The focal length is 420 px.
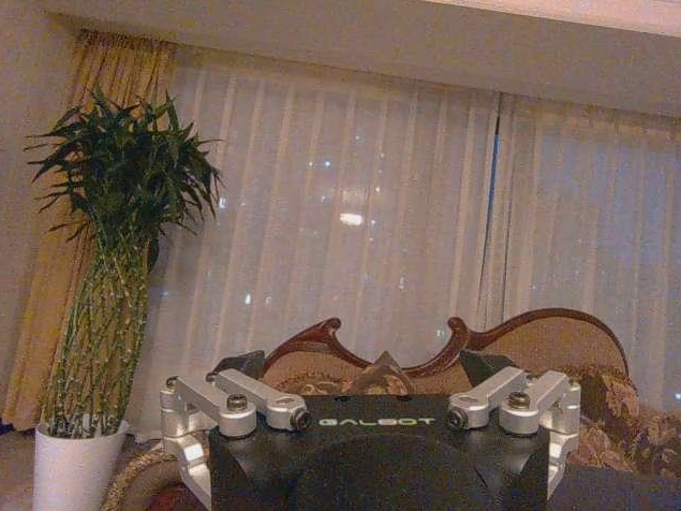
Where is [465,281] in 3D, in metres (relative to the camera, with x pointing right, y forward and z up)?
(0.768, 2.589, -0.161)

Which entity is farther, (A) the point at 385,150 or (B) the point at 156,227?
(A) the point at 385,150

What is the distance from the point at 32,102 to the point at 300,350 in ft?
6.44

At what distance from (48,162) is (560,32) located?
224.4 centimetres

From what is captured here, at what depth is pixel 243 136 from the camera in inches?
103.86

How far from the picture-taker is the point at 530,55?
2076 millimetres

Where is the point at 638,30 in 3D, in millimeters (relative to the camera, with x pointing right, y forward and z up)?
(1255, 1777, 946)

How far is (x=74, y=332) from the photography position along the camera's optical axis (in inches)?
66.86

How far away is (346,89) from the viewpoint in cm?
267.5

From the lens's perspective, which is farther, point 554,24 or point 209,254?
point 209,254

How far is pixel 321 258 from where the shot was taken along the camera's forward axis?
258.0 cm

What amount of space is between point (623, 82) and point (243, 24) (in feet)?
6.53

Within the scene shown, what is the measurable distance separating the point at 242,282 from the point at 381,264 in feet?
2.77

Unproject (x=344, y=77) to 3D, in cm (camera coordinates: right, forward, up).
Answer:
(2.6, 268.2, 112.3)

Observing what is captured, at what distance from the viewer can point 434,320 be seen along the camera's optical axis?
256.9 cm

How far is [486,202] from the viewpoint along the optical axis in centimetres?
264.2

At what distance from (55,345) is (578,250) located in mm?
3134

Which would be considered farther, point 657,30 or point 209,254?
point 209,254

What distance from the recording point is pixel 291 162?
8.618ft

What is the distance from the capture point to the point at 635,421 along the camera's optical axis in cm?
161.3

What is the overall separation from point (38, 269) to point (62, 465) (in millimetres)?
1224
